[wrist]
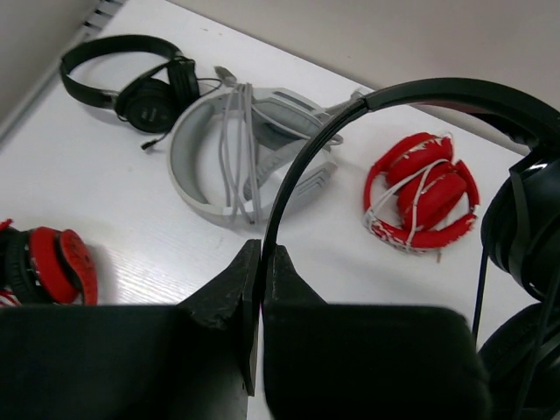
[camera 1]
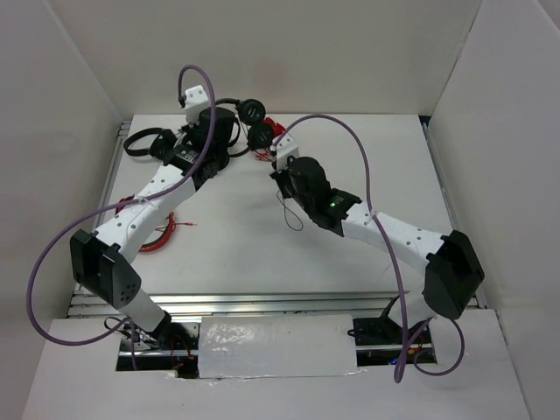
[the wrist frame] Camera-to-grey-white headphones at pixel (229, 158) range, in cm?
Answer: Approximately 46.0 centimeters.
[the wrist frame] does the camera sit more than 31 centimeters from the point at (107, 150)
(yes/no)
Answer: Yes.
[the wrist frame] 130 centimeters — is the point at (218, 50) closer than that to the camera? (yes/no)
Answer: Yes.
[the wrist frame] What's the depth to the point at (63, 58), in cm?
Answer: Approximately 43.5 centimeters.
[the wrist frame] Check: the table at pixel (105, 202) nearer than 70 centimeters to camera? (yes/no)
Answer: Yes.
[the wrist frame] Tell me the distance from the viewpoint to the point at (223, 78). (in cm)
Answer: Approximately 49.7 centimeters.
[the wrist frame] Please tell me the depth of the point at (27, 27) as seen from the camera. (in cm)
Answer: Approximately 47.0 centimeters.
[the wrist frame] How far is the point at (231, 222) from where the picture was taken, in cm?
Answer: Approximately 40.4 centimeters.
